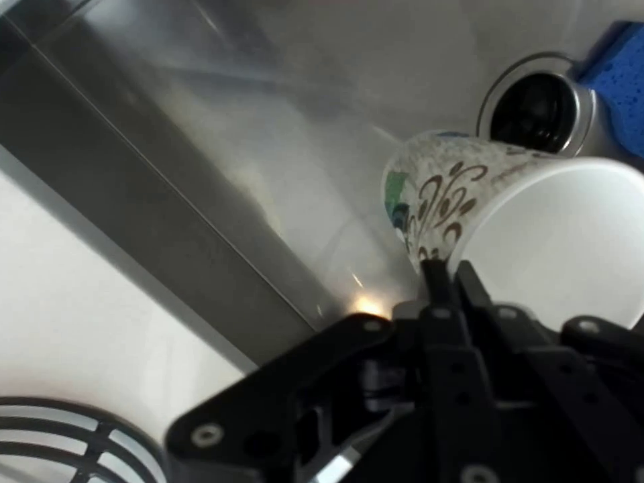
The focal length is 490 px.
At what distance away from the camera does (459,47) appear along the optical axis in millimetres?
393

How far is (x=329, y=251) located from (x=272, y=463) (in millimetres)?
364

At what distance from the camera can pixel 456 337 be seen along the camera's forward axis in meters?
0.114

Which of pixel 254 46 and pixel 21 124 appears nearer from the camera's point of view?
pixel 21 124

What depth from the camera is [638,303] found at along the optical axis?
0.186 metres

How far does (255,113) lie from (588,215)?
0.265 metres

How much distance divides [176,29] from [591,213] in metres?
0.298

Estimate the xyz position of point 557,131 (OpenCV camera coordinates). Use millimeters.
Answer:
(222, -104, 452)

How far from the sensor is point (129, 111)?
14.54 inches

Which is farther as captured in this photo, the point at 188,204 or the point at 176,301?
the point at 188,204

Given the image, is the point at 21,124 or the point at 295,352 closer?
the point at 295,352

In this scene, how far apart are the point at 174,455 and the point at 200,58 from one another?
1.097ft

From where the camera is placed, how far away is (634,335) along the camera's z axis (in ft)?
0.372

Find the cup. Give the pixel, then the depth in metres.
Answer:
[445,201], 0.180 metres

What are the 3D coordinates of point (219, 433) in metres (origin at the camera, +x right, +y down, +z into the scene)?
(-0.018, 0.033, 0.087)

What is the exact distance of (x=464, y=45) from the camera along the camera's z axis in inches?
15.49

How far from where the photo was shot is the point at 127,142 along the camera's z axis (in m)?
0.377

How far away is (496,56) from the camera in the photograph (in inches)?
15.82
